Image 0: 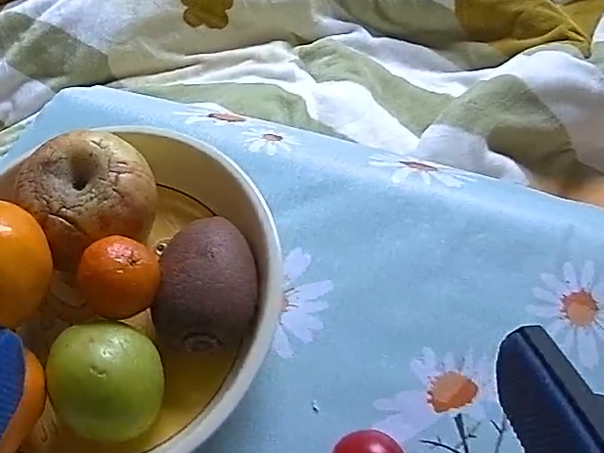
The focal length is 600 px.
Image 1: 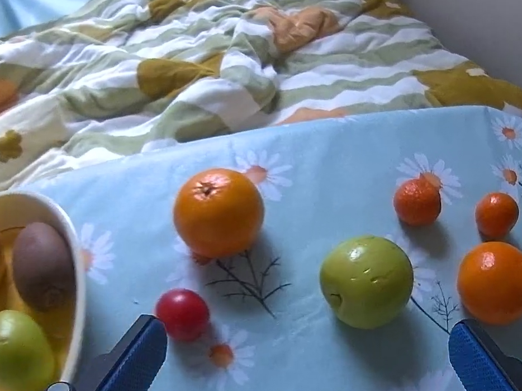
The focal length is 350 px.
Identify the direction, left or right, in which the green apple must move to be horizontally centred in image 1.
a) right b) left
b
